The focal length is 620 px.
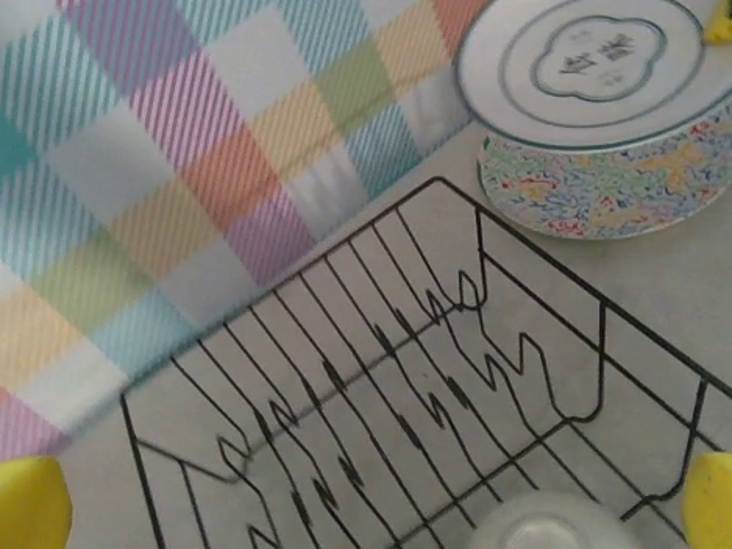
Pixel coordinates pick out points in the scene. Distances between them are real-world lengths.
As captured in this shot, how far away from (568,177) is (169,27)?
1.365 ft

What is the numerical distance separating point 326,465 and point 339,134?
37.0 centimetres

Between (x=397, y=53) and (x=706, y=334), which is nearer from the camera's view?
(x=706, y=334)

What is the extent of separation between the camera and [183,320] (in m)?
0.690

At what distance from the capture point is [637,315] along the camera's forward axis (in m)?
0.515

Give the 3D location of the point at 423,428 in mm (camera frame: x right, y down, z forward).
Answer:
(48, 128, 516)

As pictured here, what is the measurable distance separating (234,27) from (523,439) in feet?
1.490

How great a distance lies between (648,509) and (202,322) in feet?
1.604

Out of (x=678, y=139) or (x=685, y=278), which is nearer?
(x=685, y=278)

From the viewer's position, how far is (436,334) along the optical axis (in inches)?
22.66

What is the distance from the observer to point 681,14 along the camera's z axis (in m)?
0.407

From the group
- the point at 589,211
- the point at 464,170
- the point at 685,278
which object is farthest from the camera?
the point at 464,170

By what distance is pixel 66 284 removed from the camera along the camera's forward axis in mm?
599

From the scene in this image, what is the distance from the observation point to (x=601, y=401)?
468 millimetres

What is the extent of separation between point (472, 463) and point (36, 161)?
0.450 metres

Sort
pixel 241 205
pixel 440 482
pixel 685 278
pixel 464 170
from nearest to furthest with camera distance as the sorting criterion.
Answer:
pixel 440 482
pixel 685 278
pixel 241 205
pixel 464 170

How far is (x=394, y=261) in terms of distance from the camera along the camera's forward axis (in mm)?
654

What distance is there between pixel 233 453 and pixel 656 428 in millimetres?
359

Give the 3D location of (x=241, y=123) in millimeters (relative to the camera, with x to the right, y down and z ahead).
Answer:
(-129, -156, 629)

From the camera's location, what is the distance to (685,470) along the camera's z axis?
39.9cm

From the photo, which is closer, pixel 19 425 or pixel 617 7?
pixel 617 7

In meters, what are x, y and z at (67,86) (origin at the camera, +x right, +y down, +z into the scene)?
(-0.258, -0.163, 0.523)

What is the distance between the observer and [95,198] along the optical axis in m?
0.579
